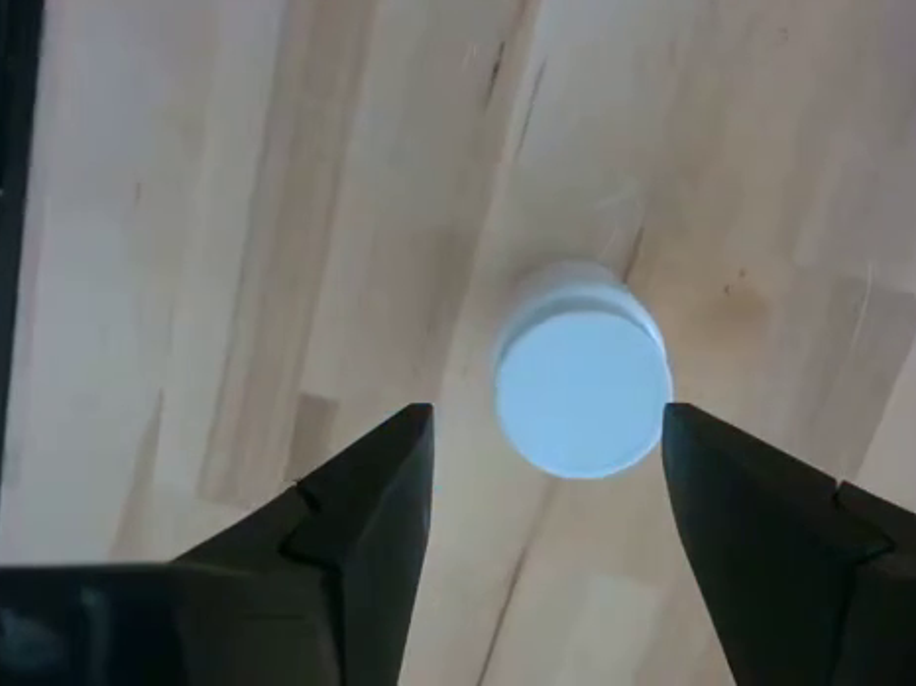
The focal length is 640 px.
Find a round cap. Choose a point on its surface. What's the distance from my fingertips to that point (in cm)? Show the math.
Where the fingertips would meet: at (563, 441), depth: about 10.9 cm
Round cap: at (580, 368), depth: about 12.4 cm
Forward = object depth - fingertip depth = 12.4 - 10.9 = 1.5 cm
Right of the fingertips: about 0.5 cm
Down from the fingertips: about -1.1 cm
Straight-line distance = sqrt(forward^2 + right^2 + down^2) = sqrt(1.5^2 + 0.5^2 + (-1.1)^2) = 1.9 cm
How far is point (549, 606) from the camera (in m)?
0.21
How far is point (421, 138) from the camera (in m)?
0.18
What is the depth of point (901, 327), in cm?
18.7
